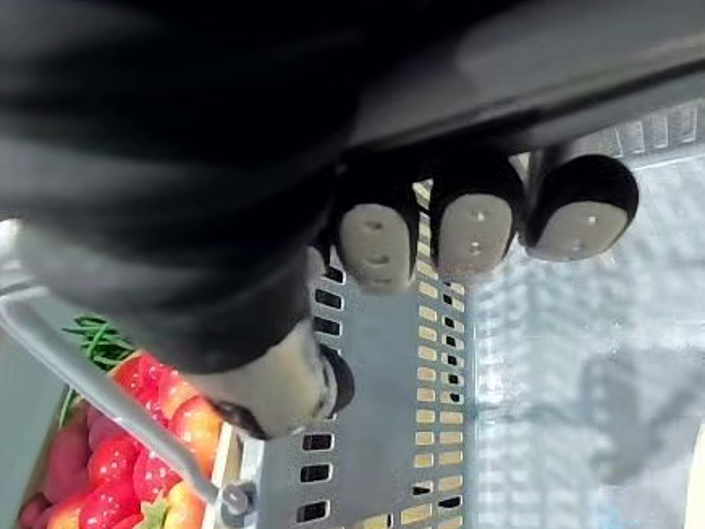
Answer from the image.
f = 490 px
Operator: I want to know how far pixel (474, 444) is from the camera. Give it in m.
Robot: 0.32
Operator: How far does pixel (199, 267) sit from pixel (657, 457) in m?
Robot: 0.30
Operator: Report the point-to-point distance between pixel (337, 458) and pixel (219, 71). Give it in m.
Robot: 0.21
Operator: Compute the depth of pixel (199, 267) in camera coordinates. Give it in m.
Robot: 0.06
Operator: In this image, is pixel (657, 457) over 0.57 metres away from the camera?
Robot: no
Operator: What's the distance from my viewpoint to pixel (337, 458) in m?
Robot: 0.23
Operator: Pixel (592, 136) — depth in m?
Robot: 0.08
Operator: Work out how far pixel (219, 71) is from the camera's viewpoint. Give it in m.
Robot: 0.05
